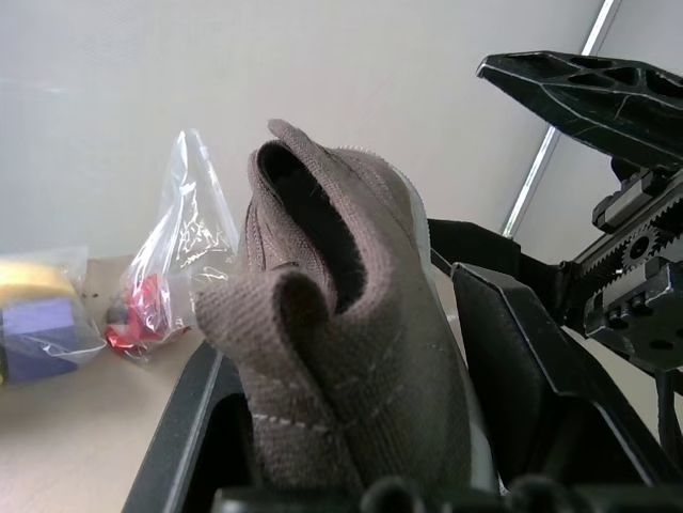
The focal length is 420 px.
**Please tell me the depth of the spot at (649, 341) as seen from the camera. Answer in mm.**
The camera is 121 mm from the spot at (649, 341).

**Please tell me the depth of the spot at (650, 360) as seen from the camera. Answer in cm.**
12.7 cm.

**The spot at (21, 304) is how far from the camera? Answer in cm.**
Depth: 34.5 cm.

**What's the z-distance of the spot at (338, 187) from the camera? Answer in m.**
It's about 0.074 m away.

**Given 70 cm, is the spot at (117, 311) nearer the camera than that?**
yep

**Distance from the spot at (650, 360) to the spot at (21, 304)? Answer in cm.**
Estimated: 42.1 cm.

